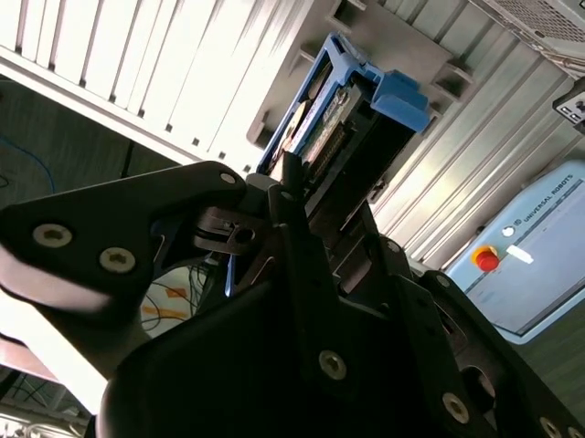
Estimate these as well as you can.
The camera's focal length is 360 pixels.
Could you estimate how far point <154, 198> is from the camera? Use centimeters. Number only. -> 9.0
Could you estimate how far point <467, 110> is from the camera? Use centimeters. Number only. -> 45.8
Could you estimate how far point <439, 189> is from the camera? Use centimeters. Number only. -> 51.8
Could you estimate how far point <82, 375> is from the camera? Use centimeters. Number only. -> 6.5
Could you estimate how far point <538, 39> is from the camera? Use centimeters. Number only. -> 36.2
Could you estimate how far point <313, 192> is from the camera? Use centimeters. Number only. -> 14.0
